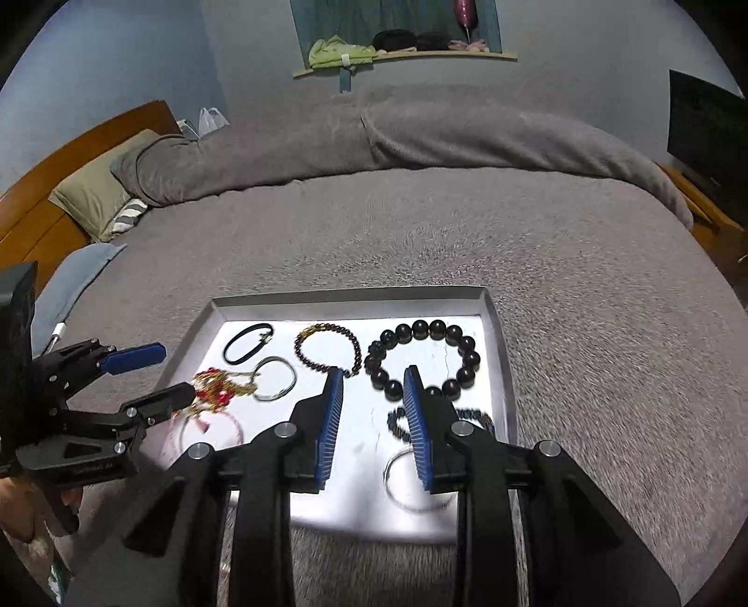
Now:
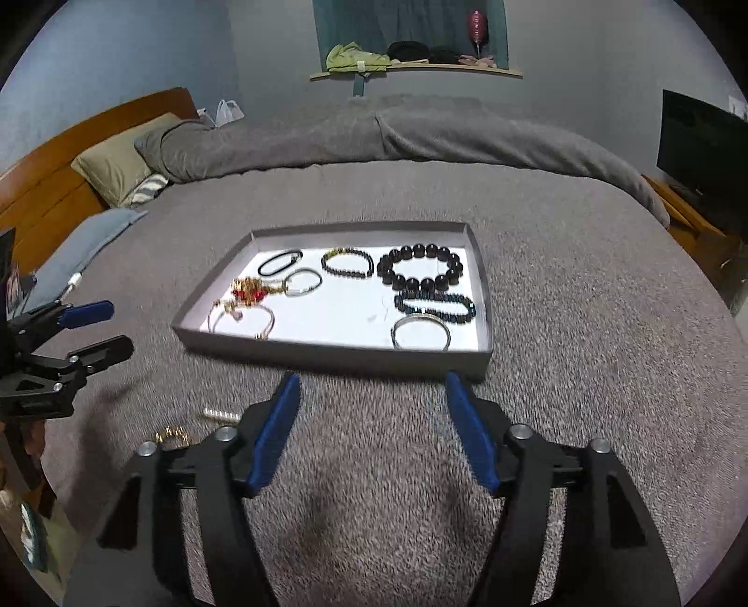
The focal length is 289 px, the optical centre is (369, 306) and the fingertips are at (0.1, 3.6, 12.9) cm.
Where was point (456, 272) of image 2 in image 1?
[471, 371]
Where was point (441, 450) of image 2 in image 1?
out of view
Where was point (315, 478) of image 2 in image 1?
out of view
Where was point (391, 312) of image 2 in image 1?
[383, 440]
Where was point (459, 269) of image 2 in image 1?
[475, 362]
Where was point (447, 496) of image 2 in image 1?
out of view
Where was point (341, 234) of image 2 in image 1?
[320, 304]
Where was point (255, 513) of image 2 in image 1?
out of view
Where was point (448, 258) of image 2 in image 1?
[460, 342]
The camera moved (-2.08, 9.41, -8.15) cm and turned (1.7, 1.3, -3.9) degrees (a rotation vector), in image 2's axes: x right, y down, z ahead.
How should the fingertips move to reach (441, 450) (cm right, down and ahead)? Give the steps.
In image 1: out of view, so can't triangulate
Estimated depth ~ 16.4 cm
Right of the camera ~ 4.6 cm
Down from the camera ~ 9.3 cm
Offset = (right, down, depth) - fingertips = (4.6, 9.3, 16.4) - (0.1, 3.6, 12.9) = (4.5, 5.7, 3.5) cm
Between the fingers? no
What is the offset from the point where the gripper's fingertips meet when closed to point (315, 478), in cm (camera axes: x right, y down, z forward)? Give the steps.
In image 1: out of view, so can't triangulate
Estimated depth ~ 15.8 cm
Right of the camera ~ -3.5 cm
Down from the camera ~ 11.1 cm
Offset = (right, down, depth) - fingertips = (-3.5, 11.1, 15.8) - (0.1, 3.6, 12.9) = (-3.6, 7.5, 2.9) cm
Between the fingers? no
